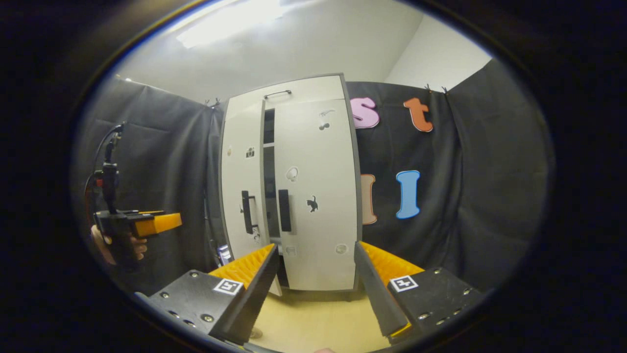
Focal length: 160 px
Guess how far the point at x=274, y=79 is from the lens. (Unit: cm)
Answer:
183.3 cm
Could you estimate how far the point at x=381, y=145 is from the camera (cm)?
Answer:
84.8 cm
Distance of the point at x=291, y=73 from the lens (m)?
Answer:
1.793 m
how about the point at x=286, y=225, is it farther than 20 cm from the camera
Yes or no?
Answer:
yes
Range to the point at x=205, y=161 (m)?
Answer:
1.023 m
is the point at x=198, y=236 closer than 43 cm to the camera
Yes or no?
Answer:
no
